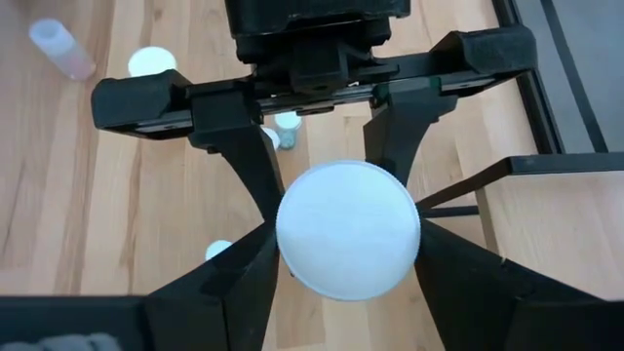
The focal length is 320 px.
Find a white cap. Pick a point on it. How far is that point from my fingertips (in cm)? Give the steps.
Where the fingertips would meet: at (344, 231), depth ~ 10.9 cm
White cap: at (347, 224), depth ~ 10.3 cm
Forward = object depth - fingertip depth = 10.3 - 10.9 = -0.6 cm
Right of the fingertips ~ 0.1 cm
Down from the fingertips ~ -0.3 cm
Total distance = sqrt(forward**2 + right**2 + down**2) = sqrt((-0.6)**2 + 0.1**2 + (-0.3)**2) = 0.7 cm
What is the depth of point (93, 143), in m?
0.346
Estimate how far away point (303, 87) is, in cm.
12.2
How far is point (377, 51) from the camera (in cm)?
42.6
